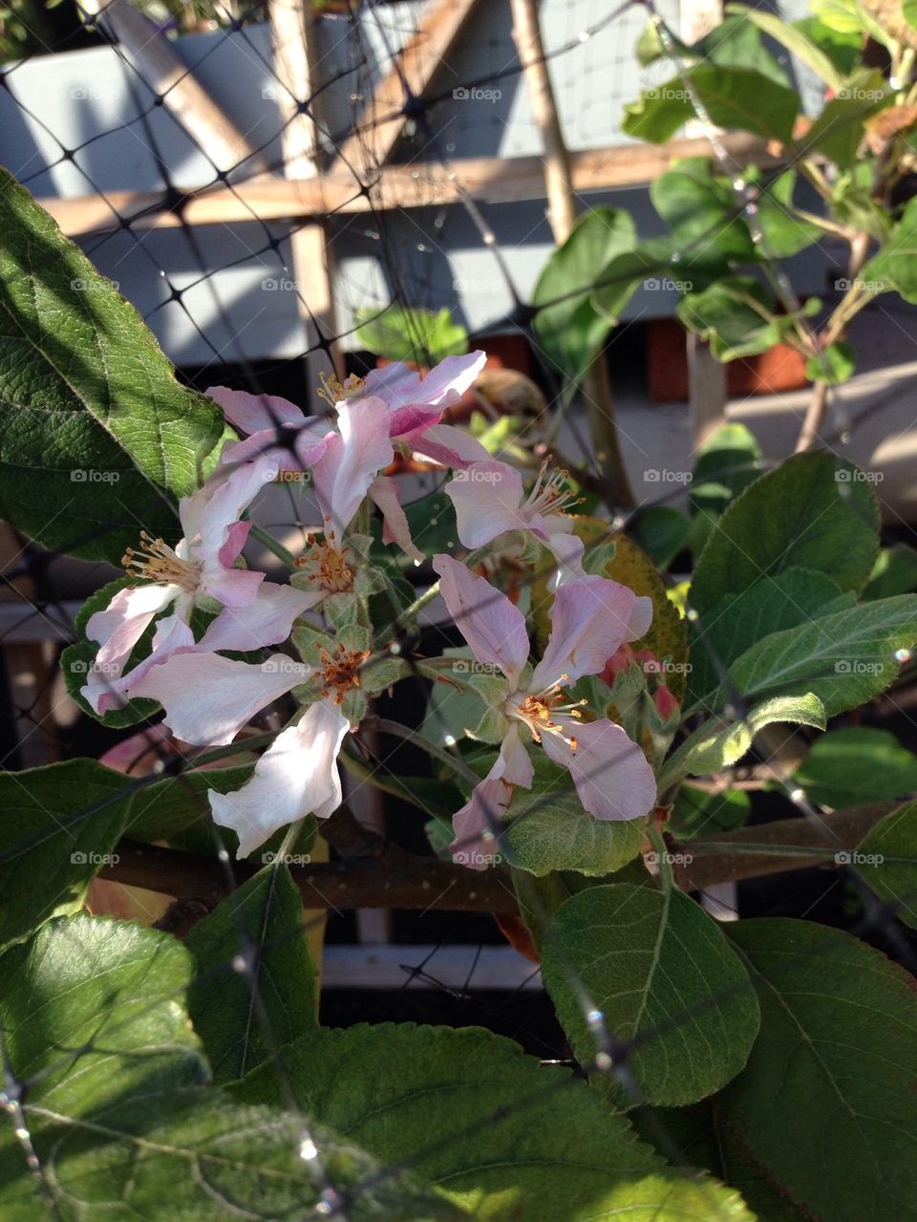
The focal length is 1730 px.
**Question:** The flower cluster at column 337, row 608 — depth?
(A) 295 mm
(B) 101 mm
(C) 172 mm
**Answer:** A

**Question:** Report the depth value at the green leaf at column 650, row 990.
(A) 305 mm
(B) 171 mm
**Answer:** A

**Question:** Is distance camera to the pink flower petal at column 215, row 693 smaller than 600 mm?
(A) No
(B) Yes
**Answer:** B

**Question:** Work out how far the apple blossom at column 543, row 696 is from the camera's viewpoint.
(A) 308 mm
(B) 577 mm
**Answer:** A

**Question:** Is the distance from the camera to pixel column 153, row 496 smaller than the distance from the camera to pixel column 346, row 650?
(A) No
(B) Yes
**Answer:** A

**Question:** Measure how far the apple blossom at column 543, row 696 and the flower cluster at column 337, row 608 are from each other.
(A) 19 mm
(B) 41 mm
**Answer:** B

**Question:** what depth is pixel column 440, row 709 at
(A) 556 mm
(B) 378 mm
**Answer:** B

